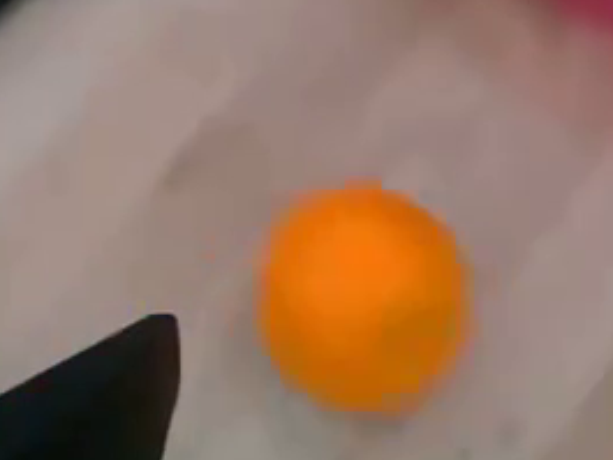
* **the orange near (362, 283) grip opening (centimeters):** 6.6
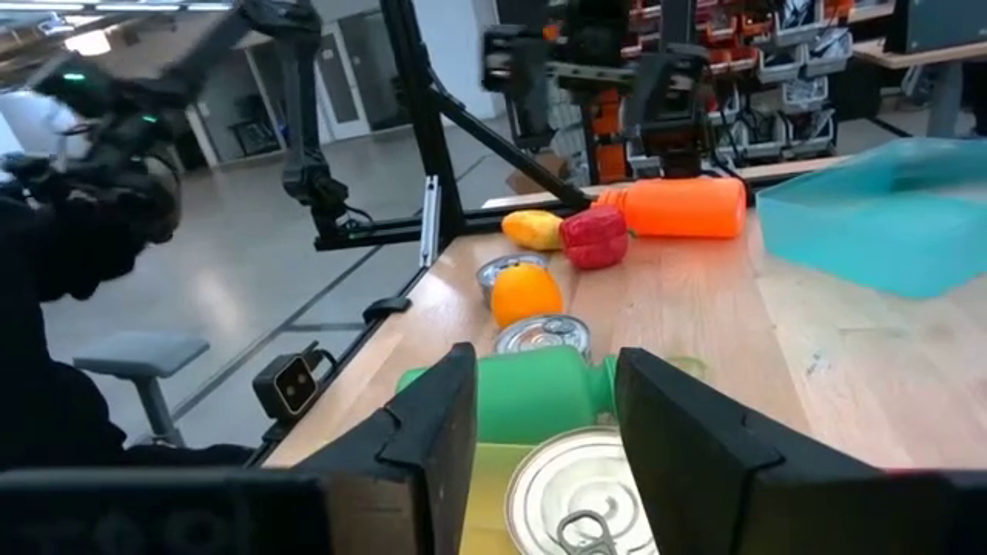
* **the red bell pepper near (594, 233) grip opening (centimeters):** 7.9
